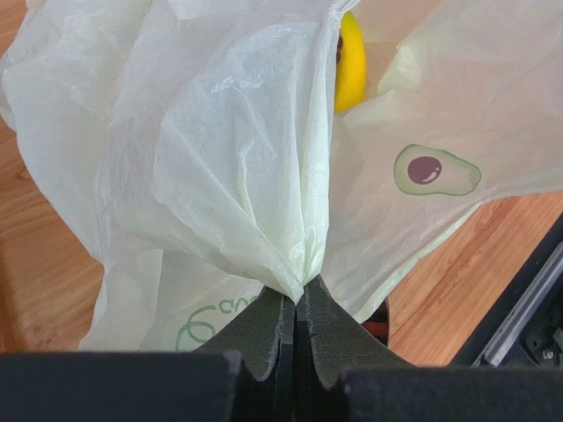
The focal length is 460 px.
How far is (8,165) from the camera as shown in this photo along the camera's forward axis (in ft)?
1.08

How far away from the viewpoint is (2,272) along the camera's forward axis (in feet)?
1.05

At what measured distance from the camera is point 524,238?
530 millimetres

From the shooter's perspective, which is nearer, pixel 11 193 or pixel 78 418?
pixel 78 418

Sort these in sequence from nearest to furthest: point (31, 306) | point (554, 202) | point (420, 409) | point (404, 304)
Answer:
1. point (420, 409)
2. point (31, 306)
3. point (404, 304)
4. point (554, 202)

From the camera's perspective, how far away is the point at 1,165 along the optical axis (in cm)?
32.9

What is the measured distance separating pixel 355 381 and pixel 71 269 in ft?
1.12

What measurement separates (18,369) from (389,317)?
1.416ft

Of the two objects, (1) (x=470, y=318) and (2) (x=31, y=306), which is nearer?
(2) (x=31, y=306)

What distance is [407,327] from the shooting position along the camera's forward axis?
444 mm

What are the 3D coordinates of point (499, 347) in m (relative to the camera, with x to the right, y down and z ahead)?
(0.239, 0.150, 0.486)

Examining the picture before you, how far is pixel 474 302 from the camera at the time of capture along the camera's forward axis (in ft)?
1.59

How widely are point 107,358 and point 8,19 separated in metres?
0.40

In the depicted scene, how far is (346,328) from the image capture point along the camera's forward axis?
0.09 meters

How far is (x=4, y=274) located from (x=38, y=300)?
0.03 metres

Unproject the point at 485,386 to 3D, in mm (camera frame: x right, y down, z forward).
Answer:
(15, 13, 32)

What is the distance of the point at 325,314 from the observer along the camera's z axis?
0.10m
